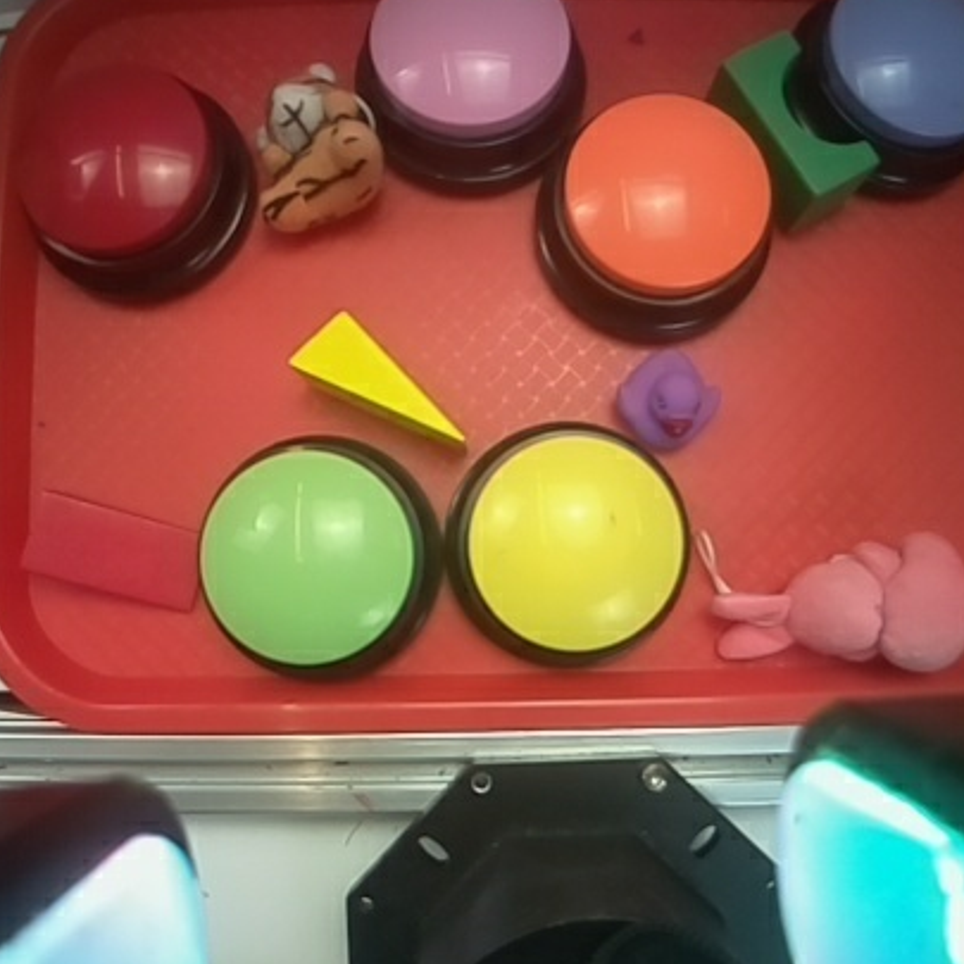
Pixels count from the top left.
Which of the yellow button at (570, 539) and the red tray at (922, 348) is the camera farther from? Answer: The red tray
Depth estimate for the light purple button at (472, 44), please. I need it in centimetres. Answer: 26.4 cm
Can you measure the red tray at (922, 348) to the light purple button at (472, 44)? I need it in centimetres. Answer: 20.1 cm
the yellow button at (570, 539) broader than 15 cm Answer: No
